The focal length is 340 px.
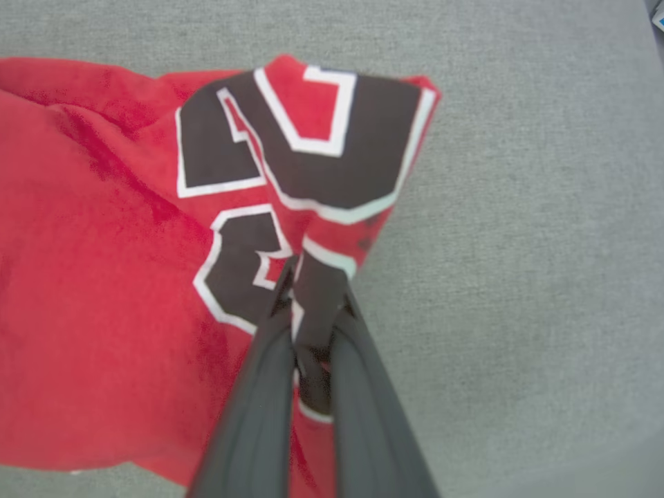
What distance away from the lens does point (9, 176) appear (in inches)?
5.23

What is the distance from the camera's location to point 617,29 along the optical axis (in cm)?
17.6

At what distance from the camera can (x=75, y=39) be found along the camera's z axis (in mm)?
134

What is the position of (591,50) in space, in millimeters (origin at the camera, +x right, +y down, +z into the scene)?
(131, -100, 171)

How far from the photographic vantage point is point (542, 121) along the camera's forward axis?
16.5 cm

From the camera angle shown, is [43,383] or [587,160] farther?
[587,160]

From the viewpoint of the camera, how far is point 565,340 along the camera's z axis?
162mm

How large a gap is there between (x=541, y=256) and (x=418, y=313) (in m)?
0.065

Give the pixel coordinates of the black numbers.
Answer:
[294, 137]

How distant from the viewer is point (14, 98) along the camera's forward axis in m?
0.125

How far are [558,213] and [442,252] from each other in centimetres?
6.0

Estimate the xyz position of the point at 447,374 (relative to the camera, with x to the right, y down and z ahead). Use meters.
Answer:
(0.052, 0.057, 0.155)

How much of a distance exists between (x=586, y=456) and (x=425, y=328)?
10.2 cm

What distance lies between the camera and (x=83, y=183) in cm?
13.8

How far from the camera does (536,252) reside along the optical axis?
0.162 meters

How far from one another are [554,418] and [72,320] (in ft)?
0.731

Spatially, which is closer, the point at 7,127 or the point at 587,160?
the point at 7,127
